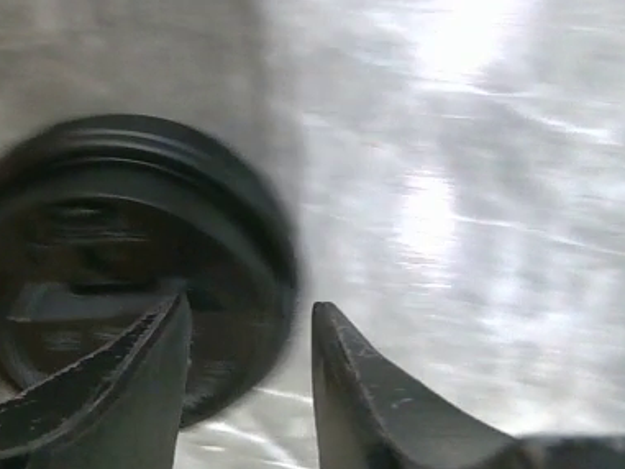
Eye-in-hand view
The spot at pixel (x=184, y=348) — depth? 13.8cm
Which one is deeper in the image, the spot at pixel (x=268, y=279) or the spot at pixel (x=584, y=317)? the spot at pixel (x=584, y=317)
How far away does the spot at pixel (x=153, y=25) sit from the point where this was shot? 13.9cm
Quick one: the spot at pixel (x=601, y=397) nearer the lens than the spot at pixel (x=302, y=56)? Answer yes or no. no
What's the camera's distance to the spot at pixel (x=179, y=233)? 14.5cm
